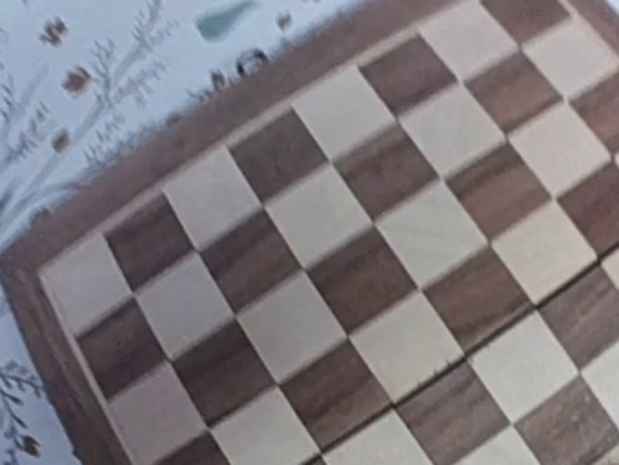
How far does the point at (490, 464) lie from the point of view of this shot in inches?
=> 7.8
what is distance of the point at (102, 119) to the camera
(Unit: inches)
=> 11.3
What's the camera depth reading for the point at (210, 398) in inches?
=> 8.6
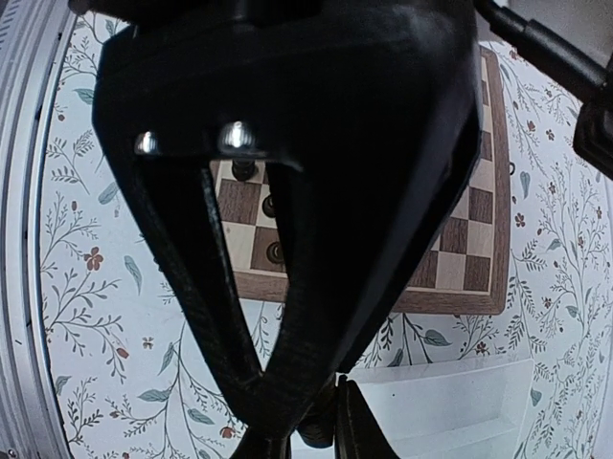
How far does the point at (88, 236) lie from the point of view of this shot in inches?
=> 8.9
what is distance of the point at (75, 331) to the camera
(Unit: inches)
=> 8.5
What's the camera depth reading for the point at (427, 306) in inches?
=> 9.7
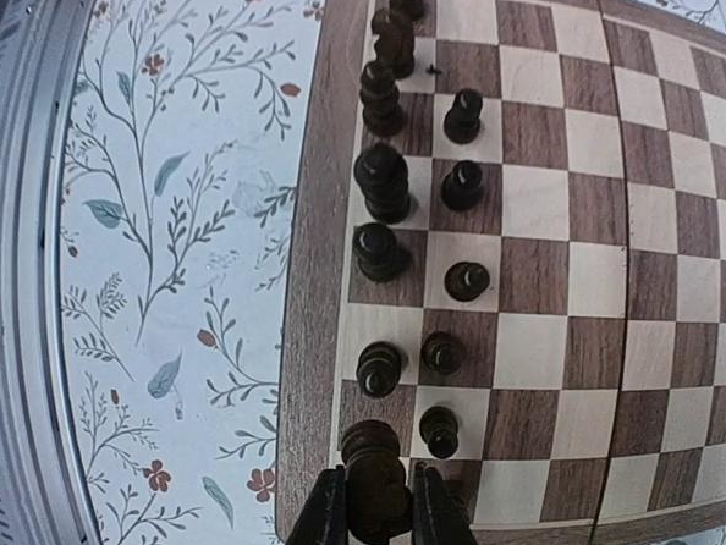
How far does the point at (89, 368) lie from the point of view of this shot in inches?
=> 7.8
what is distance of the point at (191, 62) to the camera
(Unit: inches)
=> 8.2
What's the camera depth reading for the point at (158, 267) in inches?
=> 7.8
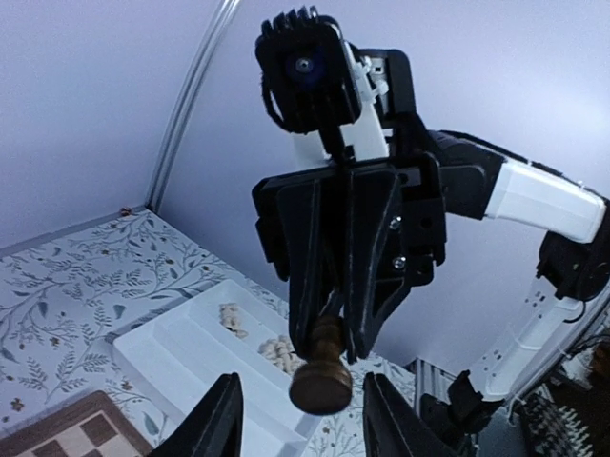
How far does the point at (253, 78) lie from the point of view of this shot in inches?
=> 24.6
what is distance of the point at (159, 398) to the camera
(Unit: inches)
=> 12.8
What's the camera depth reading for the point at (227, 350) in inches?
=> 18.0
